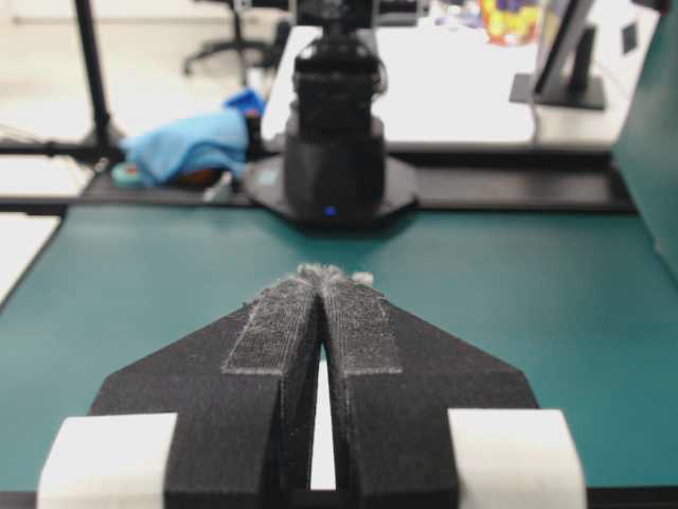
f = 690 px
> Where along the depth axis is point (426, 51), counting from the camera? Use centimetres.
146.2 centimetres
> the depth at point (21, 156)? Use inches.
38.8 inches
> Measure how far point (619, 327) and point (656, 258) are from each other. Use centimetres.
15.9 centimetres
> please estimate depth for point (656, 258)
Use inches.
30.0 inches
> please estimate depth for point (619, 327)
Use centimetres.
64.7 centimetres
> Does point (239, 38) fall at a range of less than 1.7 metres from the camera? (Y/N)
N
